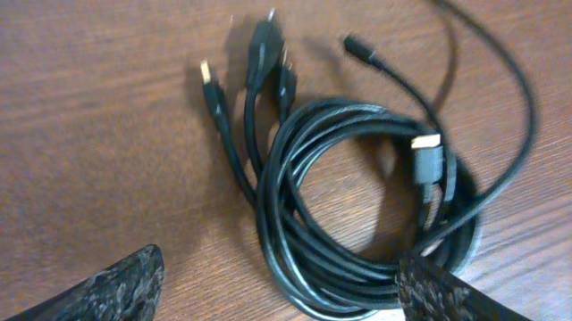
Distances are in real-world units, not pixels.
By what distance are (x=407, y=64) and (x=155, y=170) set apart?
0.185 metres

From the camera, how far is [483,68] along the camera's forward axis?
8.95 inches

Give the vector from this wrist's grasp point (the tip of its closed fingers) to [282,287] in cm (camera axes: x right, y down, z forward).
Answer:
(-0.1, 2.8, 4.6)

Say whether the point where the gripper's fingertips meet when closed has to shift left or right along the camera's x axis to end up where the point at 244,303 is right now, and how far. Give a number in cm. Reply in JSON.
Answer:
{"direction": "left", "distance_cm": 2.1}

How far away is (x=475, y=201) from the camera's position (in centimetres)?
16.0

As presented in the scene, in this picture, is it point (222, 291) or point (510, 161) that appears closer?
point (222, 291)

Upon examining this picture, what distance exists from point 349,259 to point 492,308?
0.302 ft

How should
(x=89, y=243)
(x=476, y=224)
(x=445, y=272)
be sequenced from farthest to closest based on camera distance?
(x=476, y=224)
(x=89, y=243)
(x=445, y=272)

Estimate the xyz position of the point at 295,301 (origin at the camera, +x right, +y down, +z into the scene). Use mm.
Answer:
(4, 70, 144)

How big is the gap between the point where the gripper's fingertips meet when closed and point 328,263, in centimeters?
5.9

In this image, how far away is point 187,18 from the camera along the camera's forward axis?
0.601 ft

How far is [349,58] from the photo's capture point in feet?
0.662

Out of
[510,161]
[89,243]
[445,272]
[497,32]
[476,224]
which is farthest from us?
[497,32]

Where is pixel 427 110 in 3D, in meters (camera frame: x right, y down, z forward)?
(0.091, -0.033, 0.185)

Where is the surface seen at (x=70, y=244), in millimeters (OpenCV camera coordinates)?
(-104, 40, 138)

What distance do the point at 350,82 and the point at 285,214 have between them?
10.4cm

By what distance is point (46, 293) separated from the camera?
0.131 meters

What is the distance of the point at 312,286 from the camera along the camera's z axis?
0.143 meters

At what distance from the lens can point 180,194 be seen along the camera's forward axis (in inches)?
6.10

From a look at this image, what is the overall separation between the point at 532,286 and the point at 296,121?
18.8cm

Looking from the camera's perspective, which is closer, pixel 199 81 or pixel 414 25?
pixel 199 81

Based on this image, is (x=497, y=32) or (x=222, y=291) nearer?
(x=222, y=291)

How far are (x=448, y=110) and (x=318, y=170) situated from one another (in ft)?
0.368

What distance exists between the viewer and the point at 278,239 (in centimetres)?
13.9

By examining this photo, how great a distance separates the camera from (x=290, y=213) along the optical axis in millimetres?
150

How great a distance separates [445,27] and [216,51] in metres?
0.182

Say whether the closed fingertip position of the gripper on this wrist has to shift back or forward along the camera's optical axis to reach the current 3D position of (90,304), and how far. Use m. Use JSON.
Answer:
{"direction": "back", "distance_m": 0.036}
